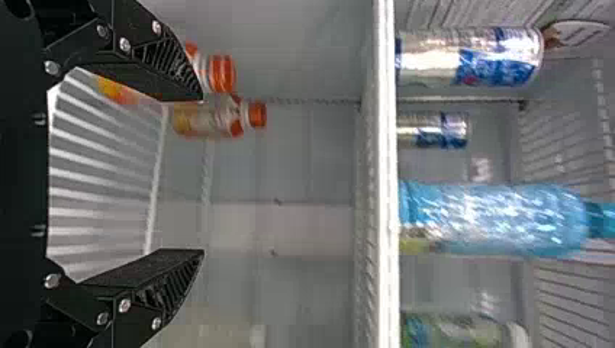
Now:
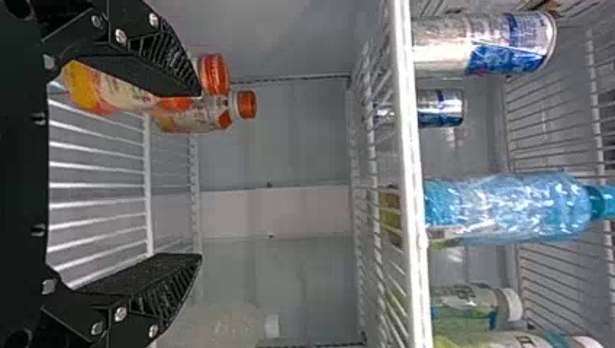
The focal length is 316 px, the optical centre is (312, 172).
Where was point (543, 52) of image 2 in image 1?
[531, 63]
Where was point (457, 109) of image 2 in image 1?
[462, 131]
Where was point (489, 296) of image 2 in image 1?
[491, 328]
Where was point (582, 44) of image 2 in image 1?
[591, 73]
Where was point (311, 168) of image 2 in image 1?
[319, 188]
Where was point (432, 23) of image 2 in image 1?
[422, 33]
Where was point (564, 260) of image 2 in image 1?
[586, 303]
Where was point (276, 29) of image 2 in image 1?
[289, 49]
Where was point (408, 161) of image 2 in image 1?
[383, 146]
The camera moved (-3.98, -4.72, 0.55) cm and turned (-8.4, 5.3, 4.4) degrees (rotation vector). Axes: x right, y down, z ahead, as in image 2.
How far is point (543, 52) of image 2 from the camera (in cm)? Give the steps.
In image 1: (531, 63)
Lens distortion: small
Corrected for the turn = (531, 63) rotated by (8.4, -5.3, -4.4) degrees = (492, 0)
Disparity in y = 0 - 52 = -52 px
Pixels from centre = 0 - 172 = -172 px
Depth = (focal length × move down - pixels from centre × move ahead) / disparity = (316 × (-4.72) - (-172) × 0.55) / (-52) = (-1491.52 - (-94.6)) / (-52) = -1396.92 / (-52) = 26.9 cm
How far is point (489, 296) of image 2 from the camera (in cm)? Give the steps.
In image 1: (491, 328)
Lens distortion: small
Corrected for the turn = (491, 328) rotated by (8.4, -5.3, -4.4) degrees = (454, 257)
Disparity in y = 257 - 296 = -39 px
Pixels from centre = 257 - 172 = 85 px
Depth = (focal length × move down - pixels from centre × move ahead) / disparity = (316 × (-4.72) - 85 × 0.55) / (-39) = (-1491.52 - 46.75) / (-39) = -1538.27 / (-39) = 39.4 cm
